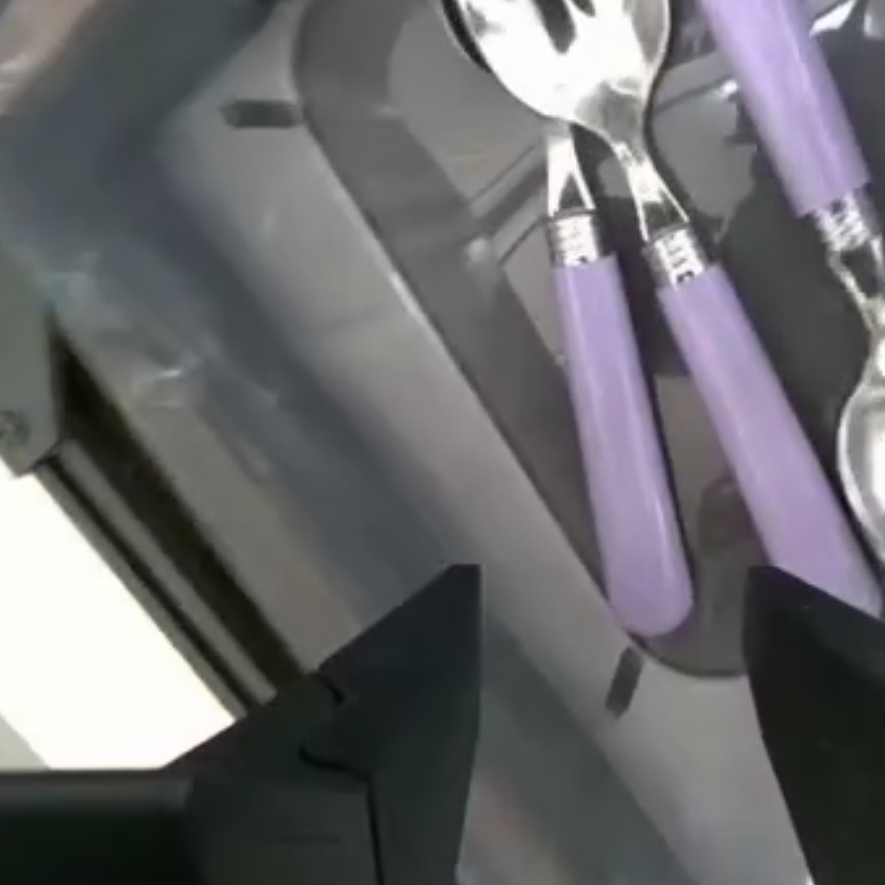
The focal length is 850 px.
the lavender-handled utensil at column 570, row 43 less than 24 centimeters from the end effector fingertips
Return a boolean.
true
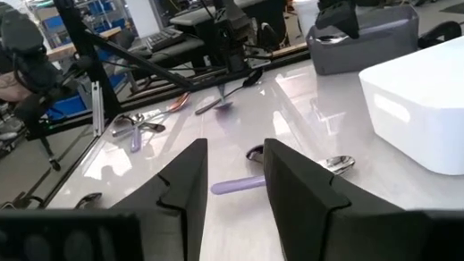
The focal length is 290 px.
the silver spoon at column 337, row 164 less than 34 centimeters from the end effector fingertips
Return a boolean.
true
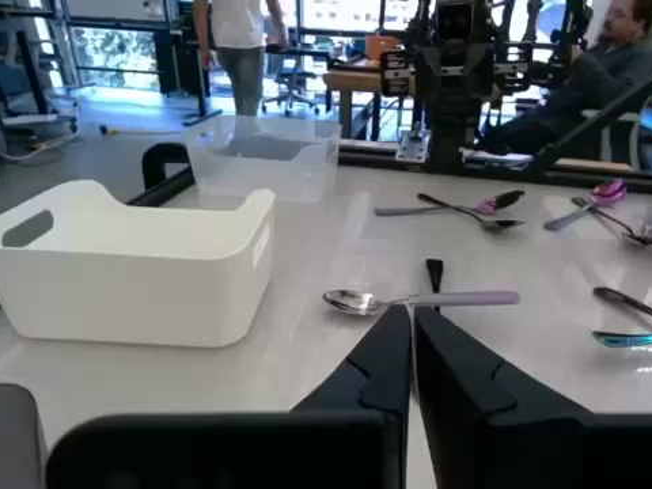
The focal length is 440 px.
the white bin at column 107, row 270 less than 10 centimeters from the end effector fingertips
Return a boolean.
false
